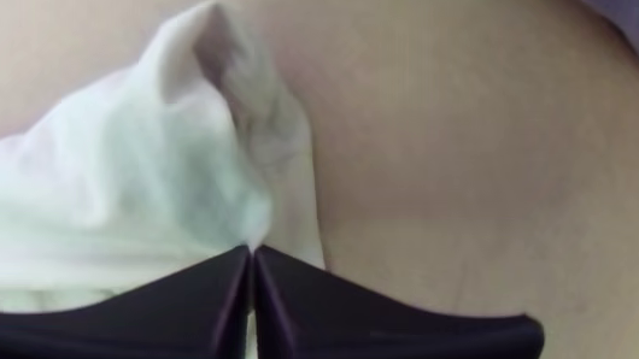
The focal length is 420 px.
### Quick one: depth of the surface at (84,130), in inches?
roughly 4.4 in

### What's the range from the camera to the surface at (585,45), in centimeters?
roughly 13.4 cm

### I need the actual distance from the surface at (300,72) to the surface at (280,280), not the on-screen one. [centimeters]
roughly 8.6 cm

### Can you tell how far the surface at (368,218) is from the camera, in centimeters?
roughly 13.5 cm

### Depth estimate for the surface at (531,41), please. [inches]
roughly 5.3 in

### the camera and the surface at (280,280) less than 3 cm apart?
no

